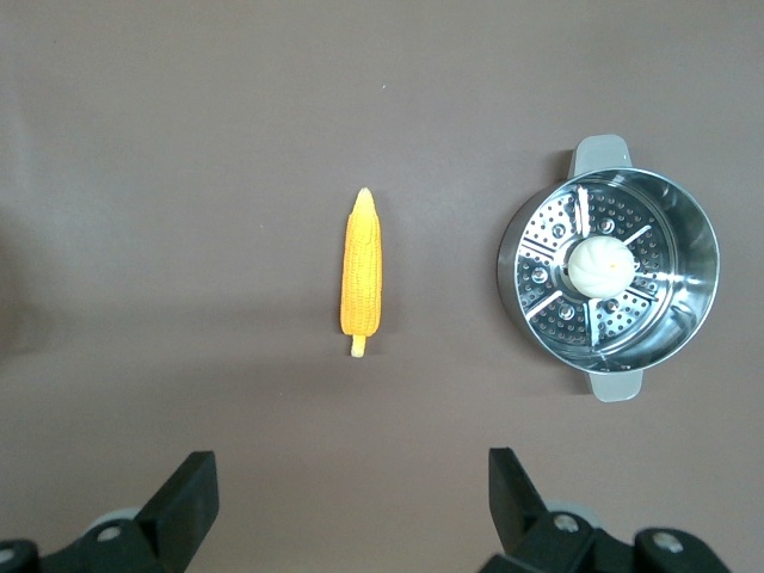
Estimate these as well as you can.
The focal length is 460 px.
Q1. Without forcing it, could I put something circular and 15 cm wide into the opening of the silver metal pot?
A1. Yes

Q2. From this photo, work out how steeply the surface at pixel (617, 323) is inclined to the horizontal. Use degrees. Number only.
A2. 2

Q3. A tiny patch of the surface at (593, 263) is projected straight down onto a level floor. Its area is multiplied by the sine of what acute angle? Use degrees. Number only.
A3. 70

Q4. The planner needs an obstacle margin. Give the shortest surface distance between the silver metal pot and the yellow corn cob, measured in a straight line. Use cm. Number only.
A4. 14

